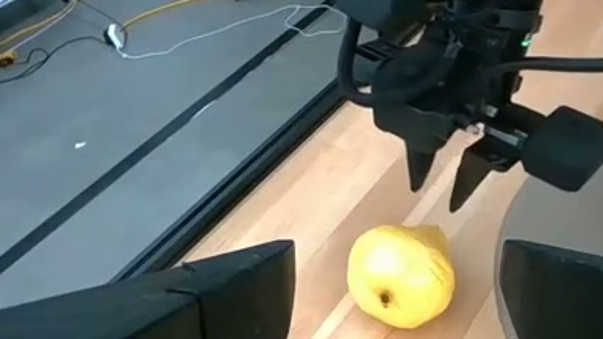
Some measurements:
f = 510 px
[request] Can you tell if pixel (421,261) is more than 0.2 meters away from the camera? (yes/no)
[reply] yes
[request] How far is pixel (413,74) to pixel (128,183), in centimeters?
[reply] Estimated: 180.5 centimeters.
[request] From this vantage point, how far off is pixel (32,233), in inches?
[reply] About 72.2 inches.
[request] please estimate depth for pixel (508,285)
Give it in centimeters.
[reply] 9.7 centimeters, roughly.
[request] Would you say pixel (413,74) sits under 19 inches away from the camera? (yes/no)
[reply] yes
